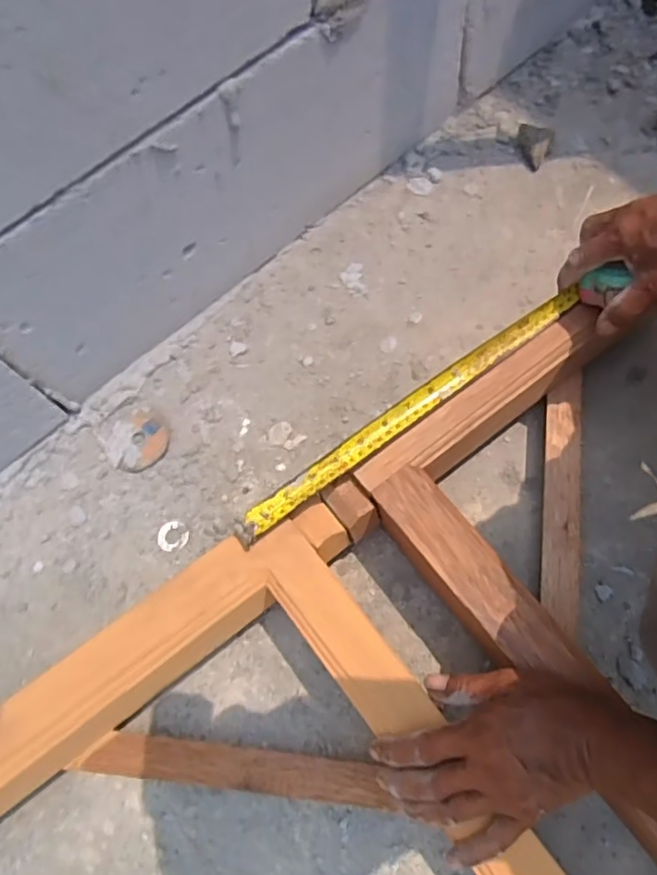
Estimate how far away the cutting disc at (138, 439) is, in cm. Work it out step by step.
Edges: (98, 435), (171, 435)
Actual span ≈ 7.7 cm
Span in pixels = 171 - 98 = 73 px
Focal length ≈ 590 px
Depth = focal length × actual span / span in pixels = 590 × 7.7 / 73 = 62.2 cm
